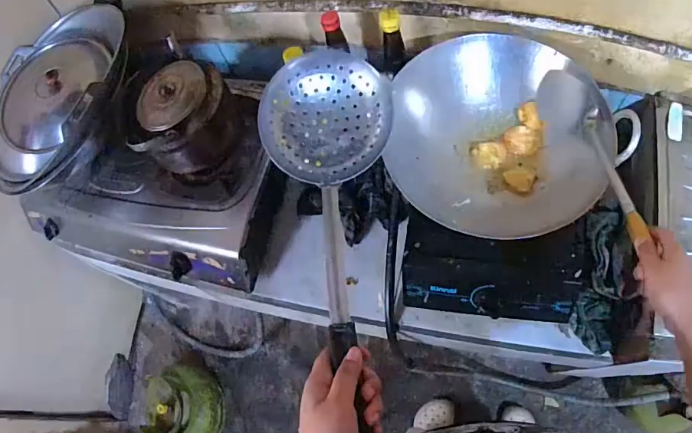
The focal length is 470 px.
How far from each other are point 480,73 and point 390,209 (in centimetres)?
27.7

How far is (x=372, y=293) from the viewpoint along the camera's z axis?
2.762ft

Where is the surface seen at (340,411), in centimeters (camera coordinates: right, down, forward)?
(-1.1, 15.9, 37.0)

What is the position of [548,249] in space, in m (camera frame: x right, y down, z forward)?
(0.310, 0.050, 0.677)

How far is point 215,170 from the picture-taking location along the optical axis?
32.89 inches

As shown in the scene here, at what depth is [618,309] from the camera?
2.128 ft

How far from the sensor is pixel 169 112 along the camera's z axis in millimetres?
708

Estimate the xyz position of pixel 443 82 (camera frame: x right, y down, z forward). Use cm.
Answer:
(13.6, -19.9, 67.0)

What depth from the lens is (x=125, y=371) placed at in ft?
4.80

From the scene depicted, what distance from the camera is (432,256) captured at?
0.71 metres

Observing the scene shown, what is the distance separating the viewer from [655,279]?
0.38 metres

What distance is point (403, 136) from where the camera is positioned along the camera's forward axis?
67.6 cm

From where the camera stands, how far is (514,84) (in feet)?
2.28
